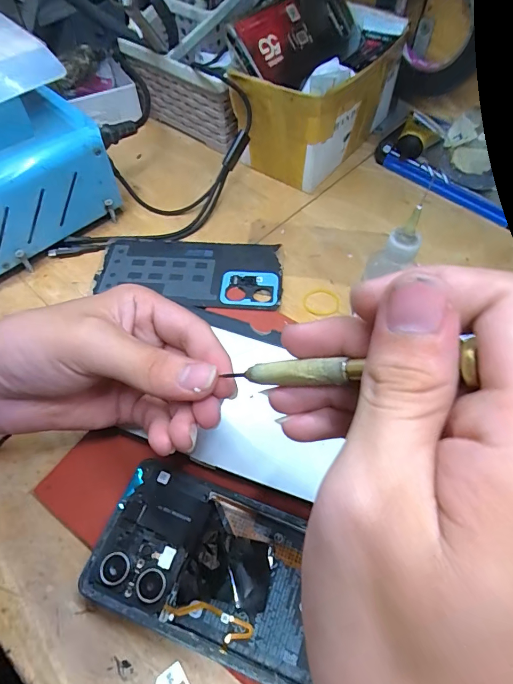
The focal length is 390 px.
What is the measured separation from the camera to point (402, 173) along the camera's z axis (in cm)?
40.3

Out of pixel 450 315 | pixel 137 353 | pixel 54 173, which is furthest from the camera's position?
pixel 54 173

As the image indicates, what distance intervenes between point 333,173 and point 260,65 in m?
0.122

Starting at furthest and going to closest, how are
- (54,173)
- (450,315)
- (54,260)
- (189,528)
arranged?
(54,260) → (54,173) → (189,528) → (450,315)

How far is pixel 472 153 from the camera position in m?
0.356

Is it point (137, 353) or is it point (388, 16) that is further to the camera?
point (388, 16)

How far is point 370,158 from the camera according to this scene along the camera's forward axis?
1.393 feet

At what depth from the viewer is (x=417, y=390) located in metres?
0.097

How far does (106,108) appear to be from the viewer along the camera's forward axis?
1.416 feet

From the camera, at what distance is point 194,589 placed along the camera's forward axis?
20.1 centimetres

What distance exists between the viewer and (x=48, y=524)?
0.763 feet

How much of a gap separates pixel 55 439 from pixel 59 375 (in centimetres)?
10.5

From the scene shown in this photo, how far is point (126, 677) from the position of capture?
19.6 cm

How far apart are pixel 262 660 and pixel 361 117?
43.7 centimetres

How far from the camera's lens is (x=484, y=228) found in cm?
36.6

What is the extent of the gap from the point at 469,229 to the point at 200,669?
394mm

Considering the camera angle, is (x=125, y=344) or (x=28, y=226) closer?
(x=125, y=344)

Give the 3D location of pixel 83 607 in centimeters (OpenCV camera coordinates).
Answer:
(-9.4, 14.5, 21.2)

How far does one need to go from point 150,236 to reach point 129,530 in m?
0.248

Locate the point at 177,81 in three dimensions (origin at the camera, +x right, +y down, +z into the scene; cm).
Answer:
(-7.8, -25.9, 38.5)

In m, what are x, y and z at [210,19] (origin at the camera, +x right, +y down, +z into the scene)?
(-0.045, -0.317, 0.381)

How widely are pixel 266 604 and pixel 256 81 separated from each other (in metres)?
0.364

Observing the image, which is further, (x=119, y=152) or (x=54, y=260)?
(x=119, y=152)
